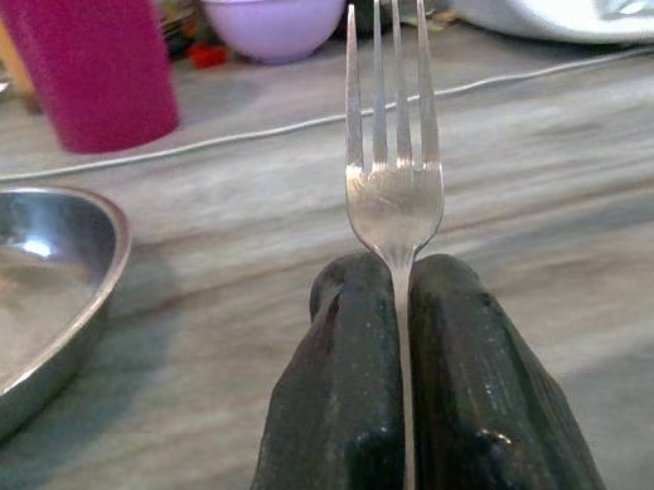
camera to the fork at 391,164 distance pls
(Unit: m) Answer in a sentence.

As far as I can tell, the fork at 391,164 is 0.129 metres from the camera.

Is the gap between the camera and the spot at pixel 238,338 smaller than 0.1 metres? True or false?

false

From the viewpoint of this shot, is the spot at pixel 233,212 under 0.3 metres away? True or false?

true

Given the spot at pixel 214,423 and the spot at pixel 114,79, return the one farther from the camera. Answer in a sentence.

Looking at the spot at pixel 214,423 and the spot at pixel 114,79, the one further back is the spot at pixel 114,79.

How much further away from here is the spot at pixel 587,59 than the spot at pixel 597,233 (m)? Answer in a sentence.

The spot at pixel 587,59 is farther from the camera than the spot at pixel 597,233 by 0.203 metres.

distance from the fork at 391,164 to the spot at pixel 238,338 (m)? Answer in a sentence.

Taking depth into account, the fork at 391,164 and the spot at pixel 238,338 are 0.071 metres apart.

